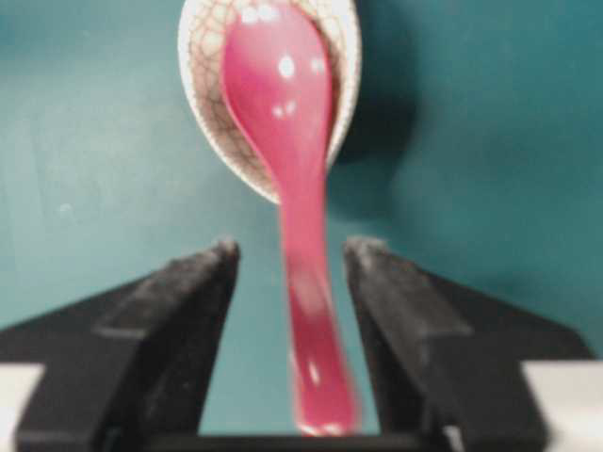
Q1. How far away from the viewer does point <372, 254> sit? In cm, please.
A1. 14.3

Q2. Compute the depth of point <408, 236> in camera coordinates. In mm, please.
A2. 204

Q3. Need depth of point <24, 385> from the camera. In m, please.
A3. 0.078

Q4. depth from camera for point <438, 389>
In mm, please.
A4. 86

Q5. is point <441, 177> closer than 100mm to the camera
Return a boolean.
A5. False

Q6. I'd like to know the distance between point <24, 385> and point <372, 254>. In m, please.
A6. 0.084

